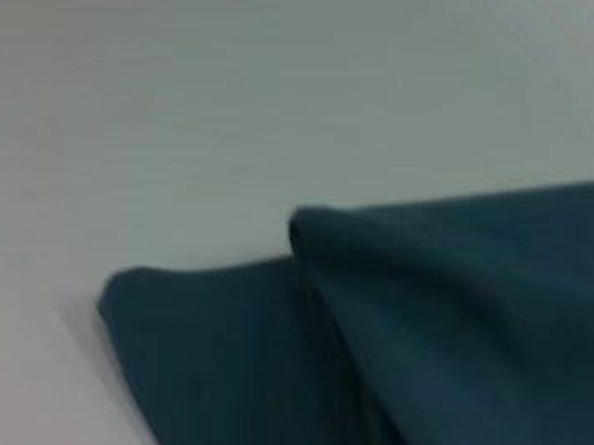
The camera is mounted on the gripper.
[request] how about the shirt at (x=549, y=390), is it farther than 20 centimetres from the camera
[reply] yes
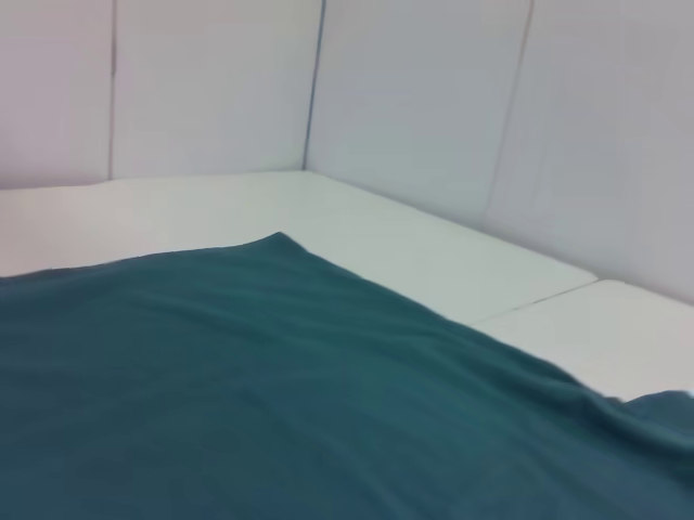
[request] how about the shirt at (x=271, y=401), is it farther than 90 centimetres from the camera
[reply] no
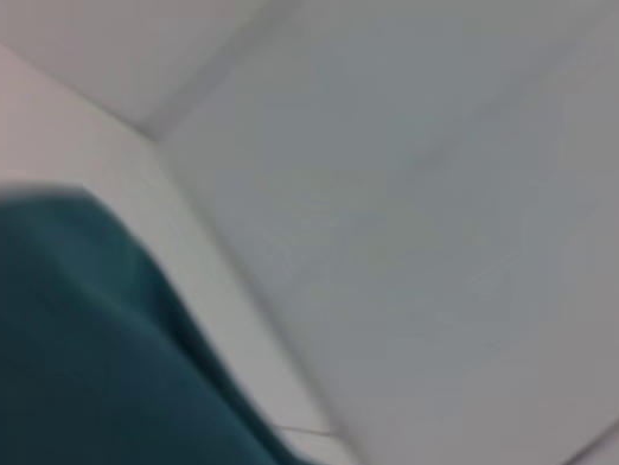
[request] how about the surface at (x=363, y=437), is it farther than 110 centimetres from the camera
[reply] no
